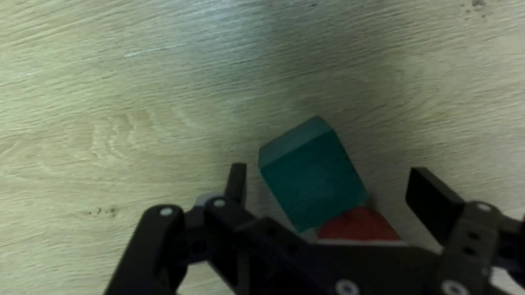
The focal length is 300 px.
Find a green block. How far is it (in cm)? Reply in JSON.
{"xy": [310, 176], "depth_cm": 17.3}
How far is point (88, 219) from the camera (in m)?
0.232
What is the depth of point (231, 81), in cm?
21.0
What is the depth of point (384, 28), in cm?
20.4
